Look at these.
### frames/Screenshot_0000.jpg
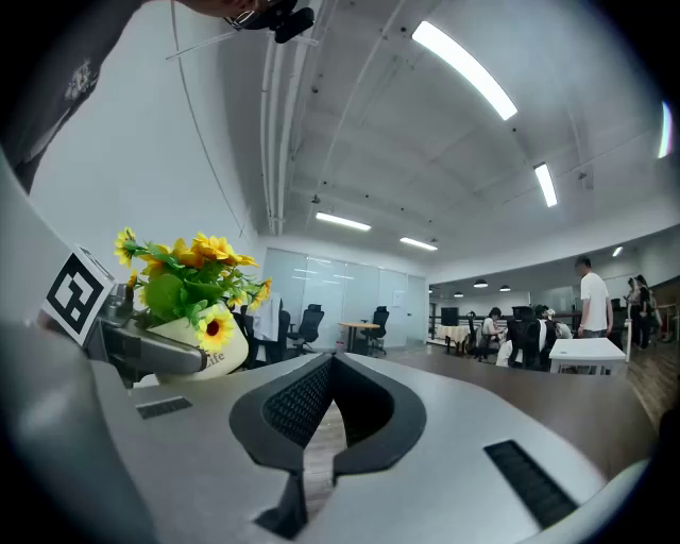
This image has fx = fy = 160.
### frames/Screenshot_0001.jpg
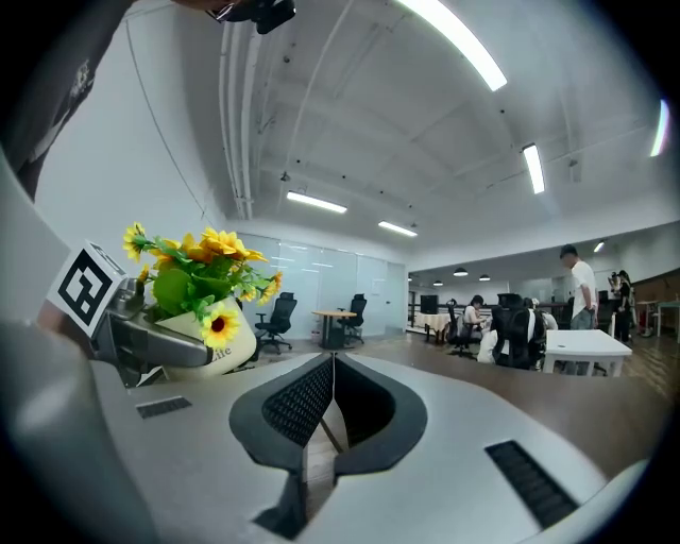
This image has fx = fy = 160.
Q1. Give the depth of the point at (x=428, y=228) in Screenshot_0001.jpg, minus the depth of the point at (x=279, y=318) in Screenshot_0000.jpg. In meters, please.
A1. 3.71

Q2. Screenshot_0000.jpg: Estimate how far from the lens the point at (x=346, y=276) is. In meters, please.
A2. 4.63

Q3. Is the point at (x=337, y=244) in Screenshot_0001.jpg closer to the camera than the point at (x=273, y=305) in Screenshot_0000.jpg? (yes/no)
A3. no

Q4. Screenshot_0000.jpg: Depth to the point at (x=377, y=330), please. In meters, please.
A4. 4.05

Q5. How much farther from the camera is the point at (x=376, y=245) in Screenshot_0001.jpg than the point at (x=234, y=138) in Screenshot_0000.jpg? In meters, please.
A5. 3.89

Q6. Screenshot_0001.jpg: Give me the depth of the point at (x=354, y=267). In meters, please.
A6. 4.81

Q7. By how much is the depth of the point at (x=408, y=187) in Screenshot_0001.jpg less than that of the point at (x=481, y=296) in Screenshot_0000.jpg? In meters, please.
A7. 2.00

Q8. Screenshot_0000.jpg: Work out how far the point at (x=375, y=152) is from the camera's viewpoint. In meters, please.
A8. 2.56

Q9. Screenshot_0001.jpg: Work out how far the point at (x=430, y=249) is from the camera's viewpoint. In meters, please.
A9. 4.97

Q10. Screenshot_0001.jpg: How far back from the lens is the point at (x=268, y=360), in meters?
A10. 2.30

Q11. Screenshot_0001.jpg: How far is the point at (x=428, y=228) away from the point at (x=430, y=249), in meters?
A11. 0.78

